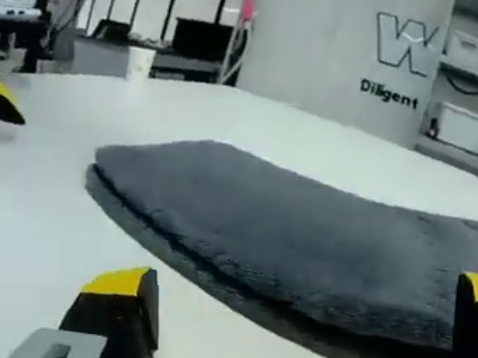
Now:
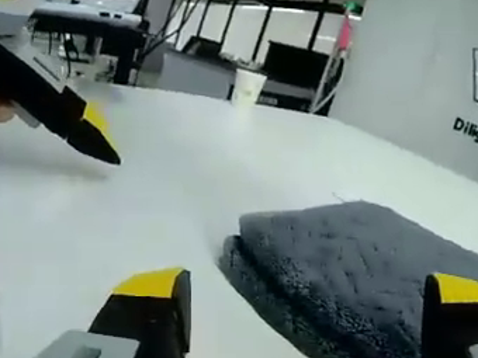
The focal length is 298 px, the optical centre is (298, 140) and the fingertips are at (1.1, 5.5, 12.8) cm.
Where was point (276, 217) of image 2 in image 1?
[125, 150]
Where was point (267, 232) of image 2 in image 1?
[120, 162]
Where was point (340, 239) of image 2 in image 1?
[181, 170]
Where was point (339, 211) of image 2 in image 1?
[179, 146]
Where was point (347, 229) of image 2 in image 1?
[187, 161]
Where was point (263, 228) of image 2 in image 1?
[116, 158]
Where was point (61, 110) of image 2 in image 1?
out of view
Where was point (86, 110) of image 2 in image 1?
out of view
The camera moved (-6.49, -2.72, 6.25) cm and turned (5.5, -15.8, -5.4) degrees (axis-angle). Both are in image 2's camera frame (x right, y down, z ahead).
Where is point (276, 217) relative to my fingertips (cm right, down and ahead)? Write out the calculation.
Same point in image 1: (125, 150)
Lens distortion: too large to triangulate
Depth by eye ≈ 17.5 cm
Right of the camera = (x − centre x) × depth ÷ focal length = (276 − 298) × 17.5 ÷ 298 = -1.3 cm
Down from the camera = (y − centre y) × depth ÷ focal length = (217 − 140) × 17.5 ÷ 298 = 4.5 cm
From the fingertips = (right, down, depth) − fingertips = (-1.3, 4.5, 17.5) − (1.1, 5.5, 12.8) = (-2.4, -1.0, 4.7) cm
If I closed now, would that point be between the fingertips? no
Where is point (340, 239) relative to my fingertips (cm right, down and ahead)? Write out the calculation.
Same point in image 1: (181, 170)
Lens distortion: too large to triangulate
Depth by eye ≈ 17.4 cm
Right of the camera ≈ 2.6 cm
Down from the camera ≈ 6.1 cm
From the fingertips = (right, down, depth) − fingertips = (2.6, 6.1, 17.4) − (1.1, 5.5, 12.8) = (1.5, 0.6, 4.6) cm
If I closed now, would that point be between the fingertips? no
